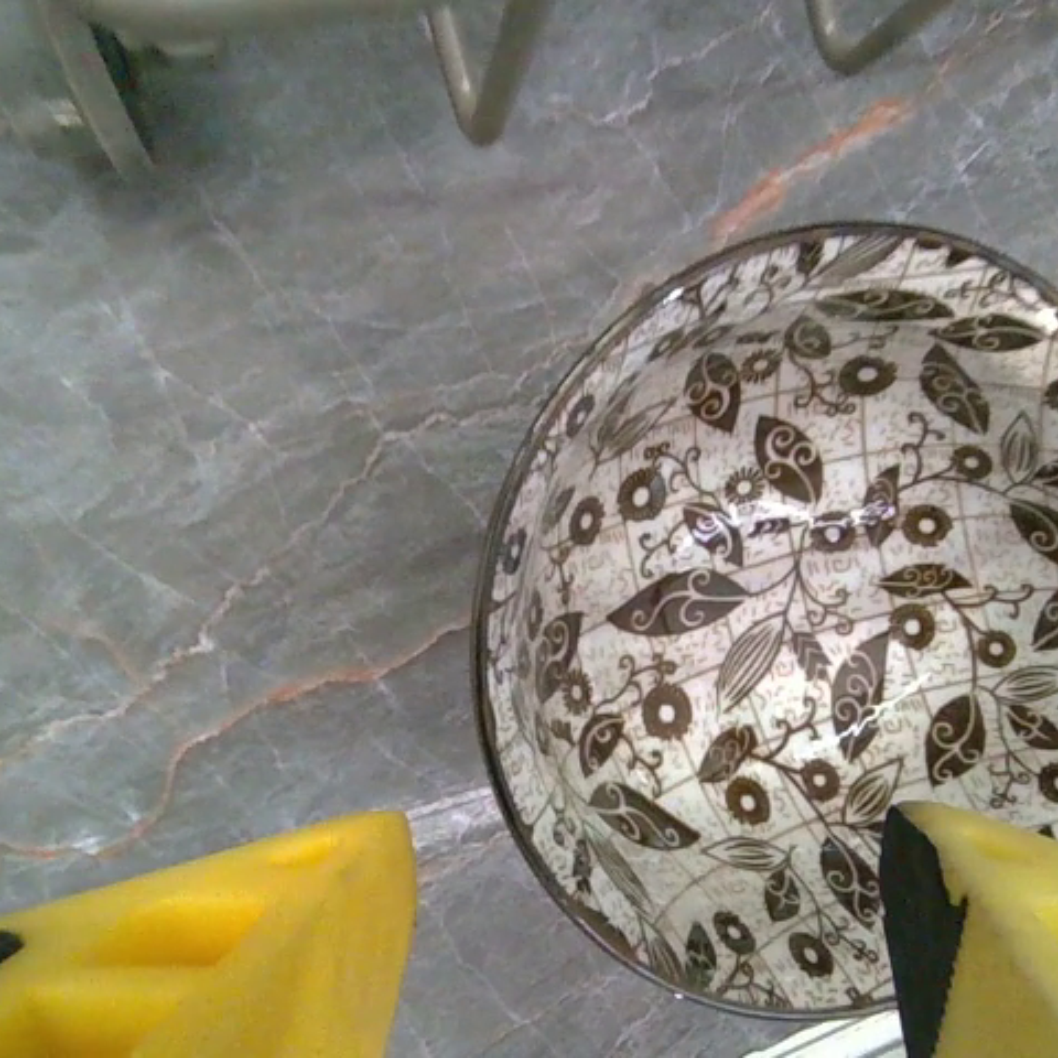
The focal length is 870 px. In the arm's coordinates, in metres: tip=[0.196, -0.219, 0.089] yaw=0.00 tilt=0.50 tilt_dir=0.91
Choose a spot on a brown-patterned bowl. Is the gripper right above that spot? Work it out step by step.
Brown-patterned bowl: pixel (834, 556)
Spot straight below the gripper: (561, 739)
Offset right in the picture ~ 0.063 m
Offset up in the picture ~ 0.023 m
Picture right, in the arm's axes = (cos(yaw), sin(yaw)) = (cos(0.00), sin(0.00)) = (1.000, 0.000)
Picture up, in the arm's axes = (-sin(yaw), cos(yaw)) = (0.000, 1.000)
Move = offset right * picture right + offset up * picture up = 0.063 * (1.000, 0.000) + 0.023 * (0.000, 1.000) = (0.063, 0.023) m
Target = tip + move = (0.196, -0.219) + (0.063, 0.023) = (0.259, -0.196) m
Length of the move = sqrt(0.063**2 + 0.023**2) = 0.067 m
Lined up (within 0.02 m)? 0.067 >= 0.02, so no
